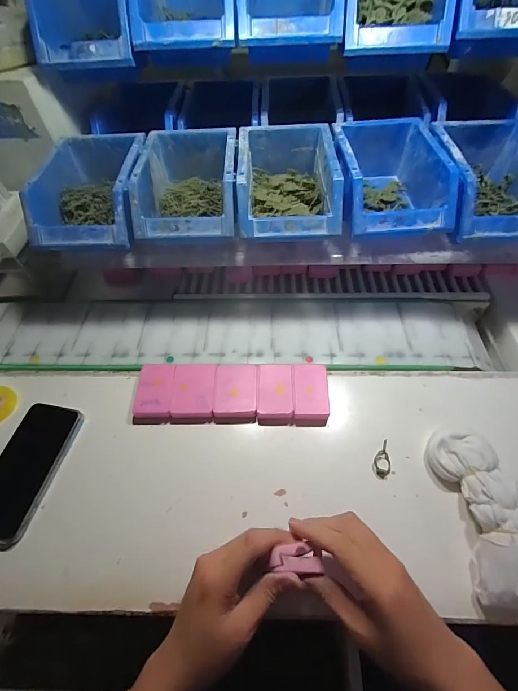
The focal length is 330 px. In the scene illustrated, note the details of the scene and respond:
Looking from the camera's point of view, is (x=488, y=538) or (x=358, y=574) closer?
(x=358, y=574)

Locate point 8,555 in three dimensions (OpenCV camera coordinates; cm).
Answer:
(-25.6, 21.5, 33.7)

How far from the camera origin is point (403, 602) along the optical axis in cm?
23.8

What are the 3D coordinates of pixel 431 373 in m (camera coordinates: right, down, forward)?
(0.228, 0.037, 0.436)

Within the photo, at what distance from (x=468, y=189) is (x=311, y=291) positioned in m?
0.235

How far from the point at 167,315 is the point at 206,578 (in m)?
0.350

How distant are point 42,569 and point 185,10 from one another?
737 millimetres

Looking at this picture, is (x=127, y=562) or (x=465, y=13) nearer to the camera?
(x=127, y=562)

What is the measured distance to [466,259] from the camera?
0.413 metres

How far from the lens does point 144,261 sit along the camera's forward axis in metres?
0.427

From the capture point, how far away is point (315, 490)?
36.3 cm

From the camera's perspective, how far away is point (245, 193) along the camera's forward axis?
1.257ft

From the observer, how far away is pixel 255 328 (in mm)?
479

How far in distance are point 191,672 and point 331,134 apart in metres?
0.578

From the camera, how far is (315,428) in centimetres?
40.4

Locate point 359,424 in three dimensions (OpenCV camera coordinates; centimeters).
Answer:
(12.3, 9.7, 40.1)

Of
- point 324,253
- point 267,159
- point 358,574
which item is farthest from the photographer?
point 267,159

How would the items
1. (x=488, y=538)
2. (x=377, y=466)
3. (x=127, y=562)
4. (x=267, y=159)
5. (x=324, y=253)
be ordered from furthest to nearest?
(x=267, y=159)
(x=324, y=253)
(x=377, y=466)
(x=127, y=562)
(x=488, y=538)

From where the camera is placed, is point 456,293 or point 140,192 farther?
point 456,293

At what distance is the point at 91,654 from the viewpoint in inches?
15.72

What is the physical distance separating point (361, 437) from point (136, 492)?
266 mm

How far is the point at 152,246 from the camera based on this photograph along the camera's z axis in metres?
0.435

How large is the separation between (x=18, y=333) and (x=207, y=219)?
1.093ft
